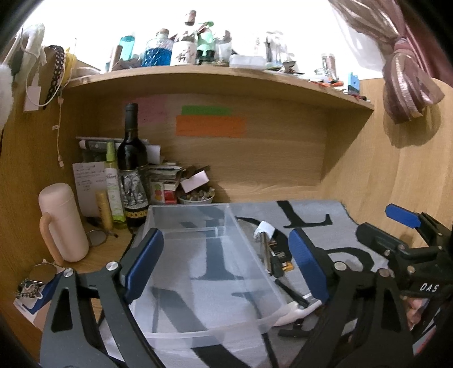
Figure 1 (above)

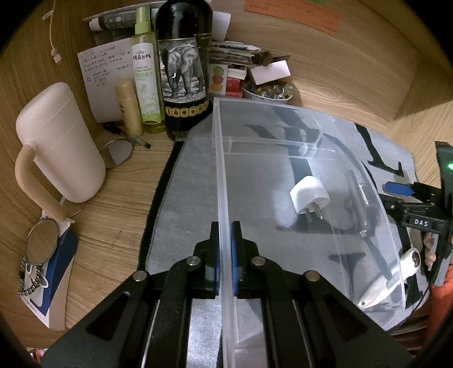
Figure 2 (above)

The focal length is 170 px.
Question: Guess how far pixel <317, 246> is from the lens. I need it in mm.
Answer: The scene depth at pixel <317, 246> is 169 mm.

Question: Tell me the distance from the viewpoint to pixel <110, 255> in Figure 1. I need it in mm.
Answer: The z-distance from the camera to pixel <110, 255> in Figure 1 is 280 mm.

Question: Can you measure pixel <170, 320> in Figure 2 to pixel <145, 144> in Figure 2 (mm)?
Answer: Pixel <170, 320> in Figure 2 and pixel <145, 144> in Figure 2 are 257 mm apart.

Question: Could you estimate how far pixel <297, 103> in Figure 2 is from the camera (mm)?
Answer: The camera sees pixel <297, 103> in Figure 2 at a depth of 379 mm.

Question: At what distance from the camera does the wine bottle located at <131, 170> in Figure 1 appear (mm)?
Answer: The wine bottle located at <131, 170> in Figure 1 sits 309 mm from the camera.

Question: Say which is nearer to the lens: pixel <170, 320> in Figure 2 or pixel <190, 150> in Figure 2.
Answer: In the depth comparison of pixel <170, 320> in Figure 2 and pixel <190, 150> in Figure 2, the closer one is pixel <170, 320> in Figure 2.

